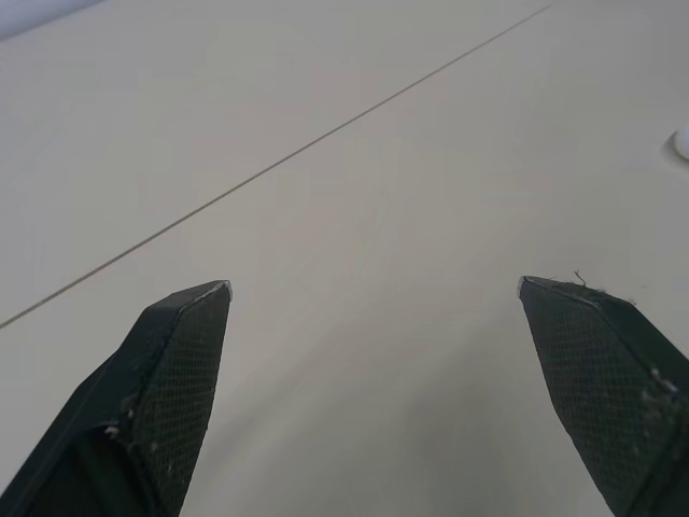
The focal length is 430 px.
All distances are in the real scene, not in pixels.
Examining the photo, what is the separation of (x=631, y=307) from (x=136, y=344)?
81 mm

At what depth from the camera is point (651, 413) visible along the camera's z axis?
5.9cm

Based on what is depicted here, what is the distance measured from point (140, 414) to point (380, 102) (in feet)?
0.963

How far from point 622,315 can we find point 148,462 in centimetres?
7.7

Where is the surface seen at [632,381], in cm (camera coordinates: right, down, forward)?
(4.3, 1.8, 6.3)

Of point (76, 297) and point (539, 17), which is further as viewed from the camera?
point (539, 17)

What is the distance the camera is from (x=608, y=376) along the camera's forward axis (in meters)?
0.068

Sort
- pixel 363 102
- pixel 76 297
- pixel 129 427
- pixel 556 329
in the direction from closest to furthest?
pixel 129 427 < pixel 556 329 < pixel 76 297 < pixel 363 102

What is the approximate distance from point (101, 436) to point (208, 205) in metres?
0.232

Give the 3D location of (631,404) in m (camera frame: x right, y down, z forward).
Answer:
(0.043, 0.022, 0.063)

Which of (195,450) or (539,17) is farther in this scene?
(539,17)

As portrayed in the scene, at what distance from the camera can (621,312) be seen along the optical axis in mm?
70

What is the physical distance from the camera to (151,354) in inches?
2.51

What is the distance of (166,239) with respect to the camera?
0.257 metres

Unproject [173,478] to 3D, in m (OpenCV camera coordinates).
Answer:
(-0.027, 0.035, 0.067)

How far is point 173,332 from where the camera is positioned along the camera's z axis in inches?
2.69

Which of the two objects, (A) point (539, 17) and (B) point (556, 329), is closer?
(B) point (556, 329)

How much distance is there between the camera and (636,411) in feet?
0.204

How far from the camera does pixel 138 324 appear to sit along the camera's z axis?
0.070m

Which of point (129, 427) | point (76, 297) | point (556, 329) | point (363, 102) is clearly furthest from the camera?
point (363, 102)

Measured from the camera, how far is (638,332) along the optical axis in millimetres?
66
